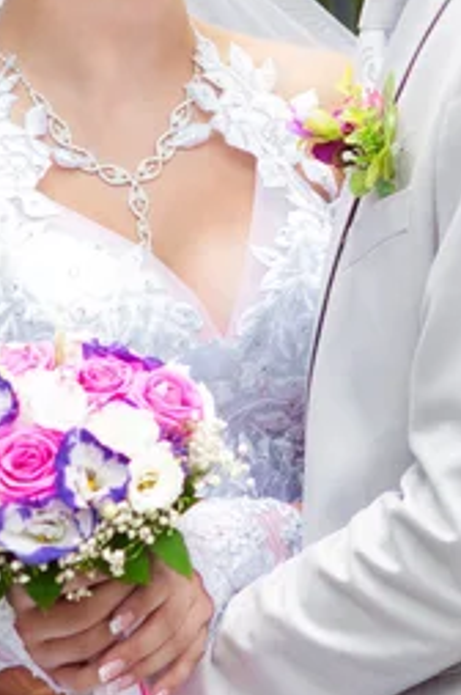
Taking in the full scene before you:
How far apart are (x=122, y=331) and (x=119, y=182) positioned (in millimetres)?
324

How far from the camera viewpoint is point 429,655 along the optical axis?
179 inches

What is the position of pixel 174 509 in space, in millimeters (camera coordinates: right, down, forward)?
(-54, 155, 4669)

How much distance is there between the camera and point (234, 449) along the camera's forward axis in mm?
5734

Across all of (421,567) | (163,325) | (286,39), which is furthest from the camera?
(286,39)

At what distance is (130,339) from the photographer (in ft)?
18.7

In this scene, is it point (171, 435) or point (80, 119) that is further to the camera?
point (80, 119)

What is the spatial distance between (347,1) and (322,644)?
3.05 meters

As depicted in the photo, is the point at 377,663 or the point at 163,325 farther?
the point at 163,325

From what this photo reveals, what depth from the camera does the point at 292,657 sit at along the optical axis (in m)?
4.72

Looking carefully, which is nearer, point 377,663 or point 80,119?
point 377,663

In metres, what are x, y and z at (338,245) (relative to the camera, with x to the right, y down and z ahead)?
(0.11, -0.10, 4.97)

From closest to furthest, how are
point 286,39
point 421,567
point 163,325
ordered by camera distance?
point 421,567, point 163,325, point 286,39

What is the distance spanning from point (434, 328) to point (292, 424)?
1343 millimetres

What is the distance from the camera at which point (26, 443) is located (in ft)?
14.8

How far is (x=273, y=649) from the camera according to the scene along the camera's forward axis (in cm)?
476

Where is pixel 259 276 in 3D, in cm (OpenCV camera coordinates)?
(3, -9, 591)

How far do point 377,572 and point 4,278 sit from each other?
1184 millimetres

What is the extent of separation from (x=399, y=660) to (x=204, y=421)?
33 cm

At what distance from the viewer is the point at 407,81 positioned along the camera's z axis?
15.7ft

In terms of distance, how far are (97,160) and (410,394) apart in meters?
1.37

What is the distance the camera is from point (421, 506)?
4503mm

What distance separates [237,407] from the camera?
577cm
